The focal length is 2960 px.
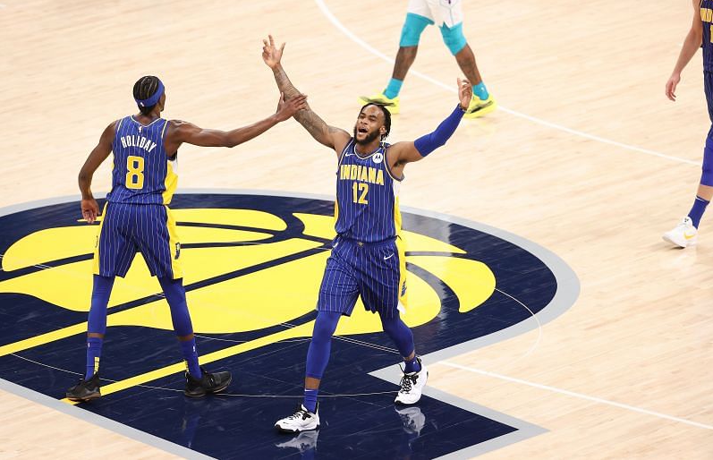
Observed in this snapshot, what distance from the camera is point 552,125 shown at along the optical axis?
2908cm

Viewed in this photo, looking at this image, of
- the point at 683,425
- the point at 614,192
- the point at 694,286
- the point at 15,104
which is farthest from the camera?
the point at 15,104

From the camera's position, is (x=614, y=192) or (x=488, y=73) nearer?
(x=614, y=192)

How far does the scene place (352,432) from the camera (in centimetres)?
1706

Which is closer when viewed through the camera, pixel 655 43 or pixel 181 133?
pixel 181 133

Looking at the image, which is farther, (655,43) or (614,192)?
(655,43)

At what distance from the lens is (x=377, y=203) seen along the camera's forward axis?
17.0 metres

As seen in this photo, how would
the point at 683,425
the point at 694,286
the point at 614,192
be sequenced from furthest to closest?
1. the point at 614,192
2. the point at 694,286
3. the point at 683,425

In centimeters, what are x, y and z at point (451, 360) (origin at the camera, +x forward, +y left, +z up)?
(1908, -61, -84)

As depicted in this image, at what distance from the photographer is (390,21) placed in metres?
36.5

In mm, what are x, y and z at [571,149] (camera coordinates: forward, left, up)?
(27734, -2012, 759)

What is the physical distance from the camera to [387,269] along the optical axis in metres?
17.1

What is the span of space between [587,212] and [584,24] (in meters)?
11.5

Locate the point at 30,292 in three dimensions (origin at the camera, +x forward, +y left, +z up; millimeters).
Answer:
(21485, 2363, -451)

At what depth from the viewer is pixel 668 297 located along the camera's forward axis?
21.0 meters

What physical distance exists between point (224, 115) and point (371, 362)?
431 inches

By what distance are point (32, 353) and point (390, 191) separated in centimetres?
351

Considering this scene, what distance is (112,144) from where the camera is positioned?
17625 mm

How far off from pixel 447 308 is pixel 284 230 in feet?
10.7

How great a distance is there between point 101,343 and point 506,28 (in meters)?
18.2

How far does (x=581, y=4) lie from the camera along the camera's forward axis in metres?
37.4

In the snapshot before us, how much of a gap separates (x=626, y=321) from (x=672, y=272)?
189 centimetres

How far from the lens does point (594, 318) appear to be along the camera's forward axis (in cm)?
2031
